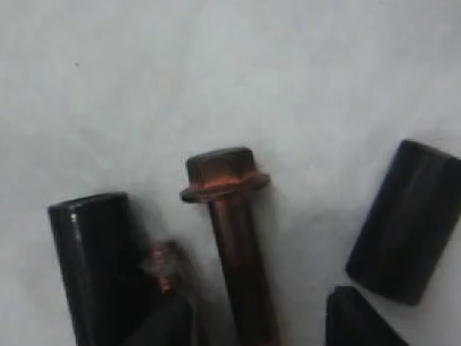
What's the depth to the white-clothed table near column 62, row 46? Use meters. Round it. 0.13 m
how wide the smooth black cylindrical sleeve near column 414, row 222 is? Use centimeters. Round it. 2 cm
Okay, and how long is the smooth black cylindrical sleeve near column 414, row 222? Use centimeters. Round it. 3 cm
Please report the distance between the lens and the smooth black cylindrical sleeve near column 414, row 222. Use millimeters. 119 mm
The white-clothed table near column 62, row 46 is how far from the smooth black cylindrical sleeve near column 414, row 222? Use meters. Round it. 0.09 m
